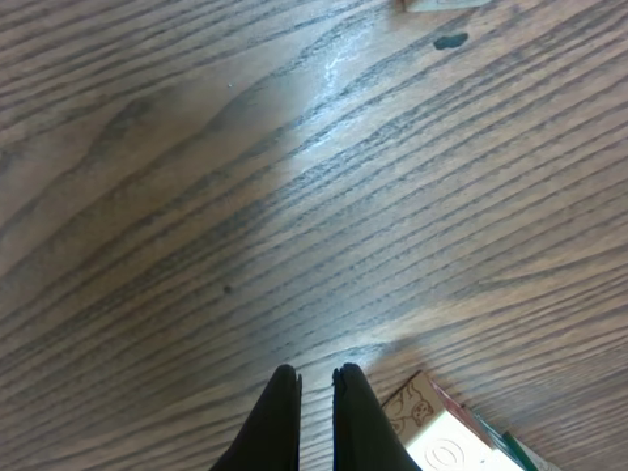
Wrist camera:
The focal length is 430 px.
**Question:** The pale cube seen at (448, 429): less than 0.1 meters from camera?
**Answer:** no

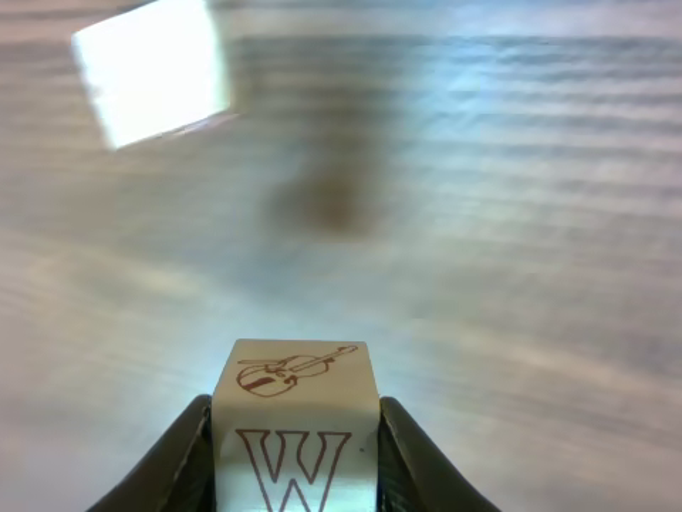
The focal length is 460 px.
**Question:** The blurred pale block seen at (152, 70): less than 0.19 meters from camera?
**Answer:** yes

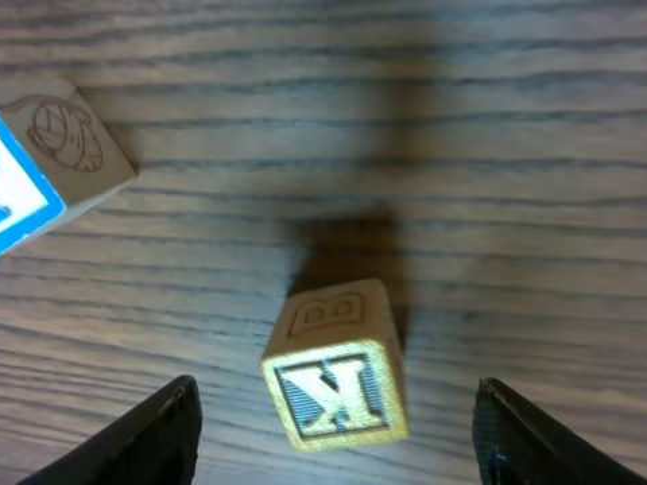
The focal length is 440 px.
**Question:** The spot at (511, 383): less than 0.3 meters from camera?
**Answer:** yes

